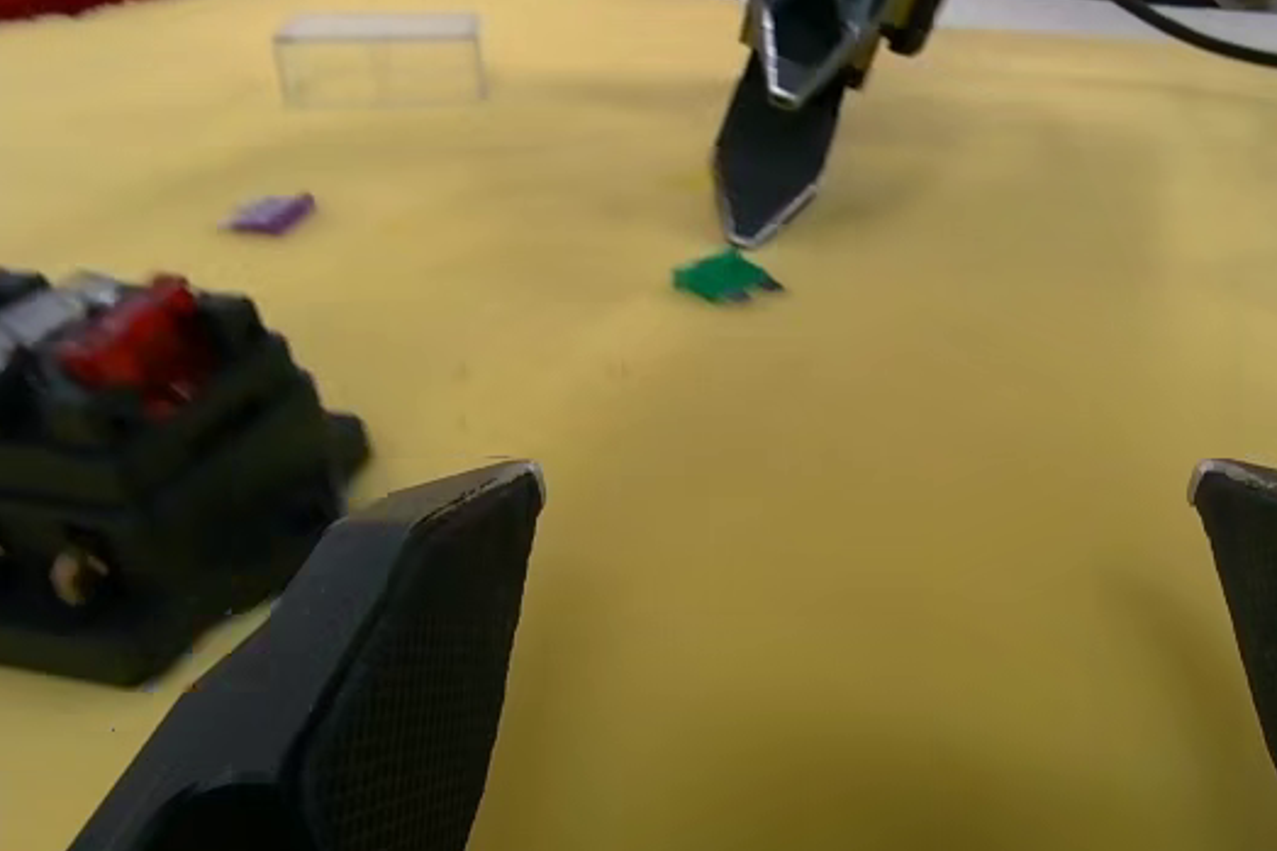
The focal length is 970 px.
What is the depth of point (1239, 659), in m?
0.103
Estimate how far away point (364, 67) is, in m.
0.327
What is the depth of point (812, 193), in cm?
23.4
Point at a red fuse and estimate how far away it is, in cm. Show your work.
Pixel: (152, 347)
Edges: (94, 387), (200, 321)
Apparent span = sqrt((200 - 94)^2 + (387 - 321)^2) = 125 px
Actual span: about 1.6 cm
Distance from the camera = focal length * actual span / apparent span = 970 * 1.6 / 125 = 12.4 cm
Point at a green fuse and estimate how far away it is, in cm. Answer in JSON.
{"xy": [720, 279], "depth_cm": 21.1}
